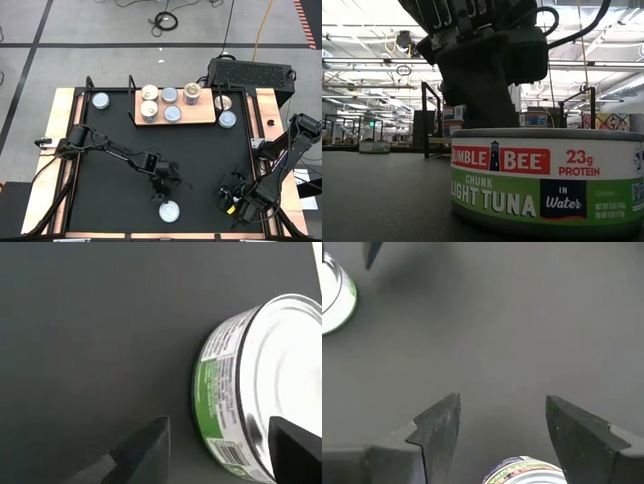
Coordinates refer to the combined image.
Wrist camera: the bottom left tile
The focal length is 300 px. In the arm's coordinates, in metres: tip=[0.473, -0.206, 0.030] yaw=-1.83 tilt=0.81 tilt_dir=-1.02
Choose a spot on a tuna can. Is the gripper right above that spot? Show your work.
Tuna can: pixel (279, 389)
Going straight down, the gripper lands at: (178, 436)
Error right in the picture ≈ 0.027 m
Error up in the picture ≈ 0.019 m
Picture right, in the arm's axes = (cos(yaw), sin(yaw)) = (cos(-1.83), sin(-1.83)) = (-0.256, -0.967)
Picture up, in the arm's axes = (-sin(yaw), cos(yaw)) = (0.967, -0.256)
Move = error right × picture right + error up × picture up = 0.027 × (-0.256, -0.967) + 0.019 × (0.967, -0.256) = (0.011, -0.031) m
Target = tip + move = (0.473, -0.206) + (0.011, -0.031) = (0.484, -0.237) m
Length of the move = √(0.011² + (-0.031)²) = 0.033 m
Lined up (within 0.02 m)? 0.033 ≥ 0.02, so no
